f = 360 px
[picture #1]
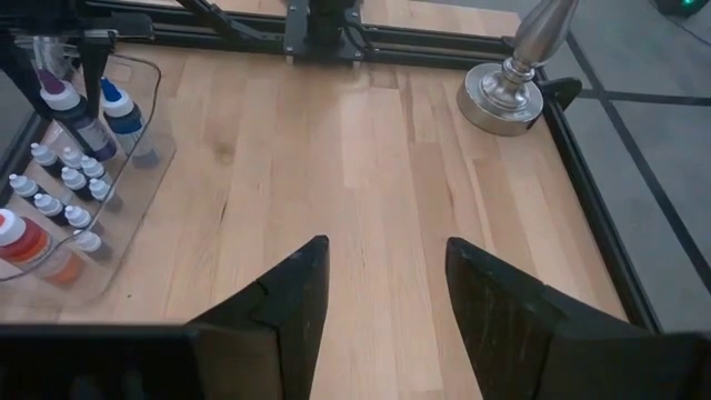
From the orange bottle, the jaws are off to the right as seen in the photo.
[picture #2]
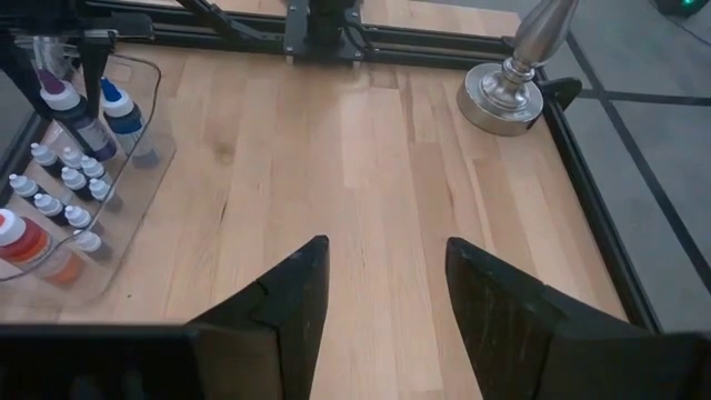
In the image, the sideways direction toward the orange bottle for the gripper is left.
